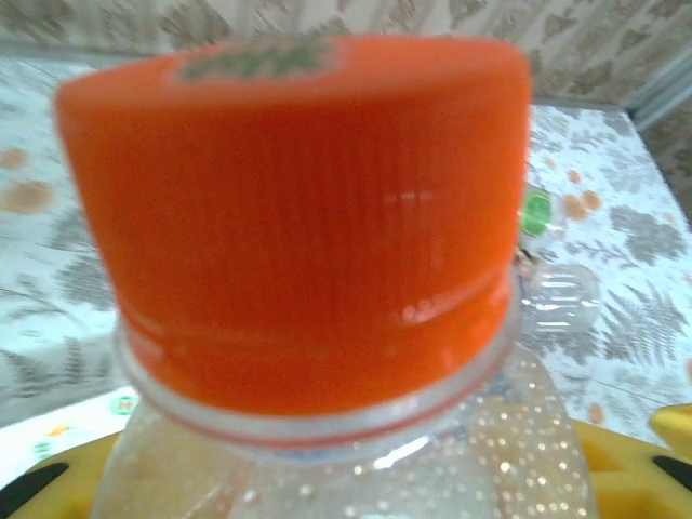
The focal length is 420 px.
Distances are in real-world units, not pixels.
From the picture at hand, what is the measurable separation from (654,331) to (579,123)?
0.312m

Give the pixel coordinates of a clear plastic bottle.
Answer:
(357,466)

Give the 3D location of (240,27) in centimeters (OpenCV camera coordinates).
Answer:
(-11.3, -24.1, 43.3)

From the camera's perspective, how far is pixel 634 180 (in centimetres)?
60.1

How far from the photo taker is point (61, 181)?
13.39 inches

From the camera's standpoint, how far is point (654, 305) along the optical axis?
19.91 inches

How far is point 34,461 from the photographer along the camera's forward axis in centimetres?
22.3

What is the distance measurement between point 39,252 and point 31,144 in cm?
10.0

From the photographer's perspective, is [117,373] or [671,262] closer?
[117,373]

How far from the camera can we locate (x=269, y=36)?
450mm

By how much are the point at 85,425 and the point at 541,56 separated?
0.643 meters

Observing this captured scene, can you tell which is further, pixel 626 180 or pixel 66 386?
pixel 626 180

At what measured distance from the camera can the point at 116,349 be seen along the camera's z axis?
30.4 cm

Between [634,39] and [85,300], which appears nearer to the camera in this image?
[85,300]

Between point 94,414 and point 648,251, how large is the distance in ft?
2.053

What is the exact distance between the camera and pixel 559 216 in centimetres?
51.4

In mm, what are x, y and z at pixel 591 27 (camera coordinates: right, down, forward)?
(312, -300, 537)

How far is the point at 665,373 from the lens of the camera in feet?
1.530
